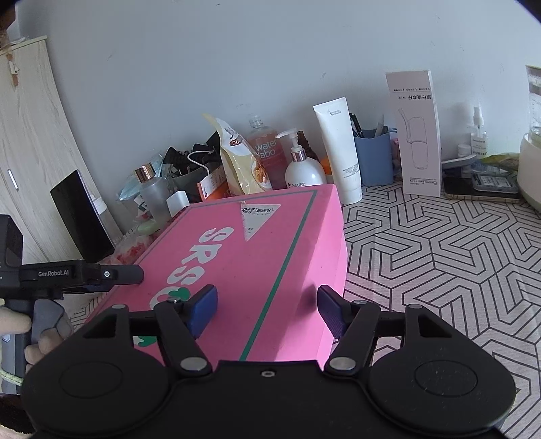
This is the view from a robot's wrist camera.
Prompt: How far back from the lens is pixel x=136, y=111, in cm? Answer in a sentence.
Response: The depth of pixel x=136, y=111 is 63.1 cm.

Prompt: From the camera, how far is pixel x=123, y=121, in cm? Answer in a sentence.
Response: From the lens, pixel x=123, y=121 is about 67.2 cm away.

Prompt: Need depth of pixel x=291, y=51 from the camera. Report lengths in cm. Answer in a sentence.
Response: In this image, the depth of pixel x=291, y=51 is roughly 41.1 cm.

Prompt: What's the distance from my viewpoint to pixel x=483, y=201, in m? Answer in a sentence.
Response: In camera coordinates, pixel x=483, y=201 has a depth of 0.303 m.

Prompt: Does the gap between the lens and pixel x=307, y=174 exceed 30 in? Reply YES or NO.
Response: NO

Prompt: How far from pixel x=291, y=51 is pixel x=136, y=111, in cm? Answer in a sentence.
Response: A straight line from pixel x=136, y=111 to pixel x=291, y=51 would be 50.1 cm long.

